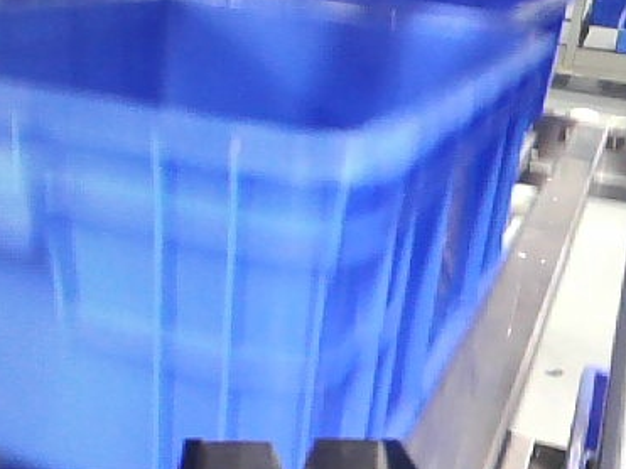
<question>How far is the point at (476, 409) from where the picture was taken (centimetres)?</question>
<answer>40.1 cm</answer>
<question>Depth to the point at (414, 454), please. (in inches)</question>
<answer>14.5 in</answer>
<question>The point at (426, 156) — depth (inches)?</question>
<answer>12.6 in</answer>
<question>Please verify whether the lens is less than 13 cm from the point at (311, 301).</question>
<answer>no</answer>
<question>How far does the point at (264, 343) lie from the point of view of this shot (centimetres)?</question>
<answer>27.1 cm</answer>
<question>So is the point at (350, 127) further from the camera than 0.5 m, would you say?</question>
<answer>yes</answer>
